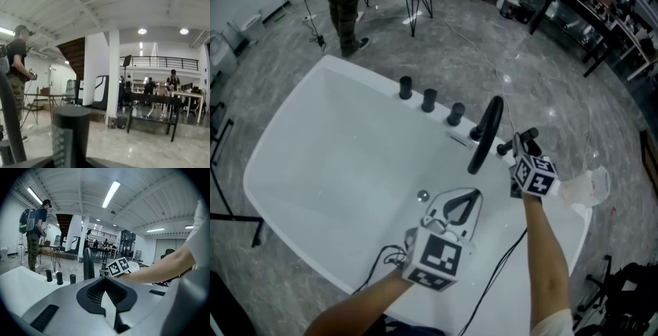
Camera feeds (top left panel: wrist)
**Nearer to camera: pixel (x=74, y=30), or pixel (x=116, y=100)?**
Pixel (x=116, y=100)

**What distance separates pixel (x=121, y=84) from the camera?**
3.47 metres

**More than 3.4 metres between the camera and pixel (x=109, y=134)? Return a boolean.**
False

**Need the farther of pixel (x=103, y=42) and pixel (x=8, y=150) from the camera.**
Pixel (x=103, y=42)

